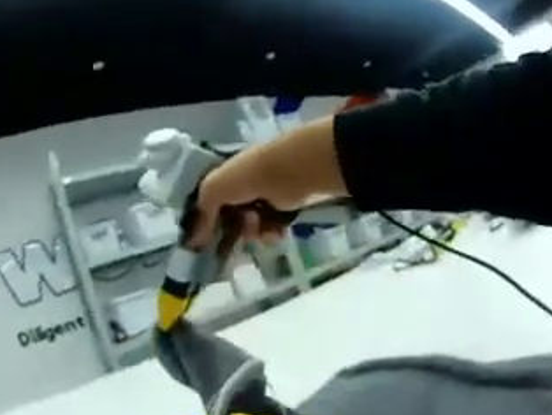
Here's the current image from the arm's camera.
(1) What's the camera's distance to pixel (67, 352)? A rough figure will do.
Solution: Around 6 feet.
(2) Is pixel (150, 2) less than 4.3 feet out from the lens? Reply YES or NO.
Solution: NO.
(3) Camera distance of pixel (88, 208)? A rough figure will do.
Solution: Around 7 feet.
(4) Estimate the camera's range to pixel (13, 349). A rough figure will do.
Solution: Around 6 feet.
(5) From the camera, how far is pixel (51, 329)? A rough figure will do.
Solution: Around 6 feet.
